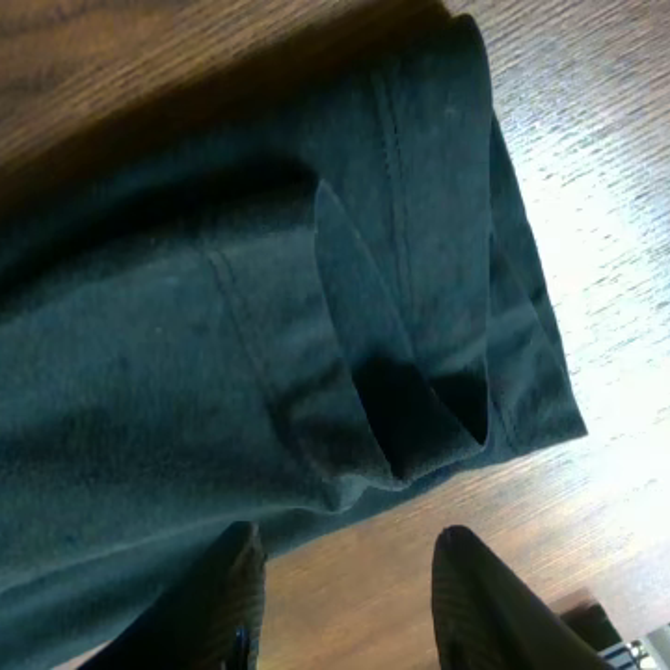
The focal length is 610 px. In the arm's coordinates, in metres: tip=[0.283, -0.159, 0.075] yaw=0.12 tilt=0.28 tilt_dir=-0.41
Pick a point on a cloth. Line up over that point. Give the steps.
Cloth: at (246, 343)
Going straight down, the gripper lands at: (278, 319)
Offset right in the picture: about -0.008 m
Offset up in the picture: about -0.006 m
Picture right, in the arm's axes = (cos(yaw), sin(yaw)) = (cos(0.12), sin(0.12)) = (0.993, 0.120)
Picture up, in the arm's axes = (-sin(yaw), cos(yaw)) = (-0.120, 0.993)
Move = offset right * picture right + offset up * picture up = -0.008 * (0.993, 0.120) + (-0.006) * (-0.120, 0.993) = (-0.007, -0.007) m
Goal = tip + move = (0.283, -0.159) + (-0.007, -0.007) = (0.276, -0.166) m
Length of the move = sqrt((-0.007)^2 + (-0.007)^2) = 0.010 m
Lined up to begin with (within 0.02 m)? 0.010 < 0.02, so yes
